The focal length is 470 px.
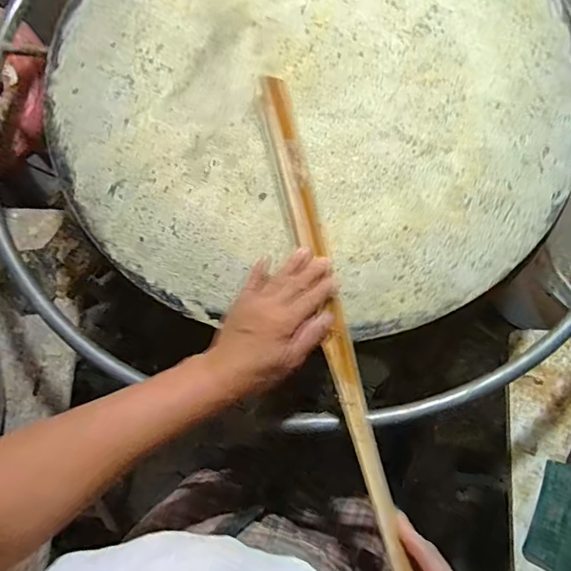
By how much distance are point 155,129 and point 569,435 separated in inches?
26.74

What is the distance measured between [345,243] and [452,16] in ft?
1.068

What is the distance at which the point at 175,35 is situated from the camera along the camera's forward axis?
22.87 inches

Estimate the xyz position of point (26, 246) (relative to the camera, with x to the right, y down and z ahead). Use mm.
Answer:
(-393, -62, 766)

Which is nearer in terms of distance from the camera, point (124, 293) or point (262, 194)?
point (262, 194)

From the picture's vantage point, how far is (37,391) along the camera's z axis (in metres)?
0.731

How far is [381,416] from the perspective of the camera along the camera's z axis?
47.2cm

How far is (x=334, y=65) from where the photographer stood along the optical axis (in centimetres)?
55.5

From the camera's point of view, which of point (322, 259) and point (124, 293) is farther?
point (124, 293)

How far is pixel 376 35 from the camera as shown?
55.7 cm

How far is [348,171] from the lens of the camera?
1.724 feet

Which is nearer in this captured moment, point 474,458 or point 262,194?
point 262,194

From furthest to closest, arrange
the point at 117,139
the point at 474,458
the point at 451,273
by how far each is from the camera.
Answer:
the point at 474,458
the point at 117,139
the point at 451,273

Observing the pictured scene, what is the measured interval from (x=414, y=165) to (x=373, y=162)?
0.046 m

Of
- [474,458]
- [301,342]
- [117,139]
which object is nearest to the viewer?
[301,342]

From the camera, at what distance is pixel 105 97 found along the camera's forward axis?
57.5cm

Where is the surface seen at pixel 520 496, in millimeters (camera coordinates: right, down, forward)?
(324, 288, 617)

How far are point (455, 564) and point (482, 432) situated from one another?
13.58 inches

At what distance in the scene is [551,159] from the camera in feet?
1.663

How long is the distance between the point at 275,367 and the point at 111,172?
0.301 meters

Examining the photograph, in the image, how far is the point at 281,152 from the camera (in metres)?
0.518

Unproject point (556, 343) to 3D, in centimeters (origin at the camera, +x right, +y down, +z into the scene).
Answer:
(29.2, 6.1, 47.5)

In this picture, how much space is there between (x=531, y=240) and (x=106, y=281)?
1.066m
